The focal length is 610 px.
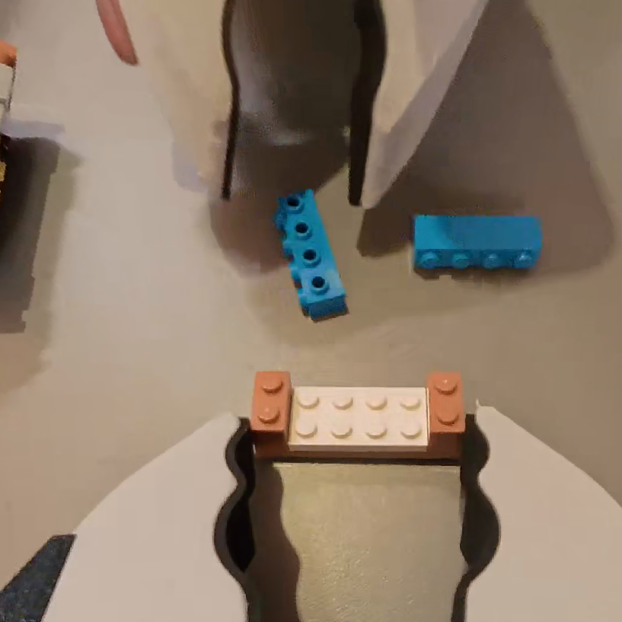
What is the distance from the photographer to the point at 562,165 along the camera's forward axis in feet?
0.60

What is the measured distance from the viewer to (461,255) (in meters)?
0.16

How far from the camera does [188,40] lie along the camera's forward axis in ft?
0.44

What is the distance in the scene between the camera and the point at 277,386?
0.456ft

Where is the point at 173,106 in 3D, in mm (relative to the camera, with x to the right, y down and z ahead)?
(-27, -39, 143)

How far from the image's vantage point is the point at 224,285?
17.1 centimetres

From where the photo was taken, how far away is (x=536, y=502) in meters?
0.09

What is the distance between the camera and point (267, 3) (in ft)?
0.71

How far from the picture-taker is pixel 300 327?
0.16 m

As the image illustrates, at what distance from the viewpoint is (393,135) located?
14.7cm

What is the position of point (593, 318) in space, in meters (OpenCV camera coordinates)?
(0.074, 0.003, 0.159)

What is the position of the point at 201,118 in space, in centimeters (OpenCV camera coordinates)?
(-2.1, -3.6, 14.1)
